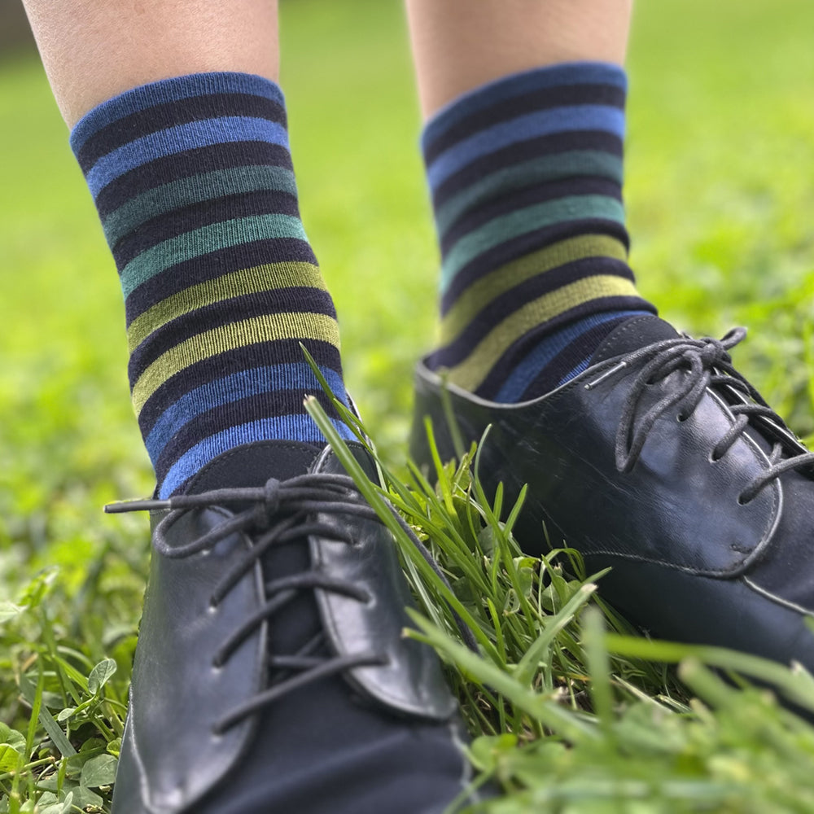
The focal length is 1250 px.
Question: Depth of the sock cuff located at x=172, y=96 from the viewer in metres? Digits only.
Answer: 0.509

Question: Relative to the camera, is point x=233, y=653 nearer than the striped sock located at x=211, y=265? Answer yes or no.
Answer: Yes

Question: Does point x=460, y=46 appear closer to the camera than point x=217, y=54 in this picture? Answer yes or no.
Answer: No

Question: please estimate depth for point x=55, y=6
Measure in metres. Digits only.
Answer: 0.500

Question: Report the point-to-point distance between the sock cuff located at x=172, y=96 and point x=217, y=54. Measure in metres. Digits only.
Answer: 0.027

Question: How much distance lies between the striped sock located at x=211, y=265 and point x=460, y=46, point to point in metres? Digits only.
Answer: 0.211

